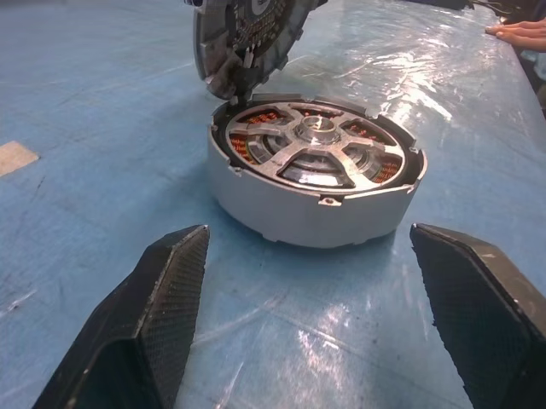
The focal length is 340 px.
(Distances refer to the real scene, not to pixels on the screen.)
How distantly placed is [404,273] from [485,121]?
0.204 meters

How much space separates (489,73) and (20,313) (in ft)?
1.559

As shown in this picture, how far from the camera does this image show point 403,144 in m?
0.157

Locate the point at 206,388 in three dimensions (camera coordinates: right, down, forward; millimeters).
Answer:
(-19, 51, 93)

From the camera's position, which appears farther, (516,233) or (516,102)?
(516,102)

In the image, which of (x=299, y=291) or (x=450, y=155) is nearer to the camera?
(x=299, y=291)

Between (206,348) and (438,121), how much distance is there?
0.793ft

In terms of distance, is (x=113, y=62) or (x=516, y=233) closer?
(x=516, y=233)

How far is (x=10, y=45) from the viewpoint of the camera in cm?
28.3

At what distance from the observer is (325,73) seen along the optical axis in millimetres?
315

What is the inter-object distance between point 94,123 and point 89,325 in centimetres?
17.0

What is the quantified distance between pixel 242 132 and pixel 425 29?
0.568 m

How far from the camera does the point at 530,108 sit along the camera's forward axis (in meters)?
0.307

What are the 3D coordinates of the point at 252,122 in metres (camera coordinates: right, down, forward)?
(-0.010, -0.039, 0.156)

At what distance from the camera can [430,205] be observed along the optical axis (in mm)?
171

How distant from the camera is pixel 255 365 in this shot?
0.099 metres

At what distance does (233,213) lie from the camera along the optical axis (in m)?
0.129

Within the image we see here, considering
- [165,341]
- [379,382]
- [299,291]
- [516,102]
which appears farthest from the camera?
[516,102]

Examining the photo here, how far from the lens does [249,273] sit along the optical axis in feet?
0.410

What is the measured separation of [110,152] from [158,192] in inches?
1.78

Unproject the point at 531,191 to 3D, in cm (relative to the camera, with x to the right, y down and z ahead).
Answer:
(14.8, -0.9, 19.2)

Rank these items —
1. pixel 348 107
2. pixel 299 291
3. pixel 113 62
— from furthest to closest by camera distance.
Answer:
pixel 113 62 → pixel 348 107 → pixel 299 291

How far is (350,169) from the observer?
0.130 m
